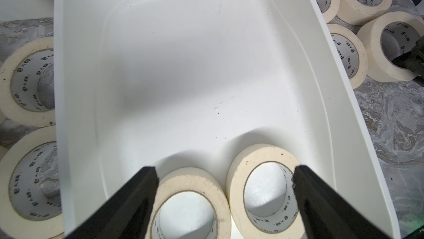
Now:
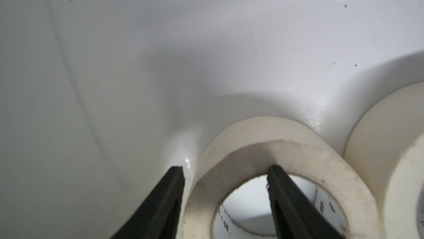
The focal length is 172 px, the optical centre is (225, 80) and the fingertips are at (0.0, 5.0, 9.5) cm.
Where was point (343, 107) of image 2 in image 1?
[222, 158]
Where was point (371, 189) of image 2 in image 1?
[226, 194]
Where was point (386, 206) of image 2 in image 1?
[230, 201]
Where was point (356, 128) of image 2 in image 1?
[229, 168]
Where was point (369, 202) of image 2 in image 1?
[224, 201]
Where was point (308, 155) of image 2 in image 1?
[197, 180]
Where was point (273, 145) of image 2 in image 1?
[181, 177]
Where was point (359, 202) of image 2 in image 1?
[219, 201]
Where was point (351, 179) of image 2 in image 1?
[215, 189]
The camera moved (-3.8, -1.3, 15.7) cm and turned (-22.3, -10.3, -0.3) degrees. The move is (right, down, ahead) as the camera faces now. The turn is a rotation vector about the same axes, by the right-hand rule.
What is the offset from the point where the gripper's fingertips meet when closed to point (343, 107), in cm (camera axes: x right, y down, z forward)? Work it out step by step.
In image 1: (222, 158)
Lens distortion: small
Corrected for the turn = (222, 158) rotated by (22.3, 10.3, 0.3) degrees = (252, 87)
Disparity in x = 252 - 343 = -91 px
Pixels from centre = 252 - 225 = 27 px
Depth = (focal length * move right - pixels from centre * move ahead) / disparity = (172 * (-3.8) - 27 * 15.7) / (-91) = (-653.6 - 423.9) / (-91) = -1077.5 / (-91) = 11.8 cm
Right of the camera = (x - centre x) * depth / focal length = (343 - 225) * 11.8 / 172 = 8.1 cm
Down from the camera = (y - centre y) * depth / focal length = (107 - 80) * 11.8 / 172 = 1.9 cm
From the fingertips = (right, down, depth) - fingertips = (8.1, 1.9, 11.8) - (0.0, 5.0, 9.5) = (8.1, -3.1, 2.3) cm
If I closed now, would that point be between the fingertips? no
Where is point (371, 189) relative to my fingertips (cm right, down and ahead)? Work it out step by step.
In image 1: (226, 194)
Lens distortion: small
Corrected for the turn = (226, 194) rotated by (22.3, 10.3, 0.3) degrees = (255, 115)
Disparity in x = 255 - 371 = -116 px
Pixels from centre = 255 - 225 = 30 px
Depth = (focal length * move right - pixels from centre * move ahead) / disparity = (172 * (-3.8) - 30 * 15.7) / (-116) = (-653.6 - 471) / (-116) = -1124.6 / (-116) = 9.7 cm
Right of the camera: about 8.2 cm
Down from the camera: about 5.8 cm
From the fingertips = (right, down, depth) - fingertips = (8.2, 5.8, 9.7) - (0.0, 5.0, 9.5) = (8.2, 0.8, 0.2) cm
If I closed now, would that point be between the fingertips? no
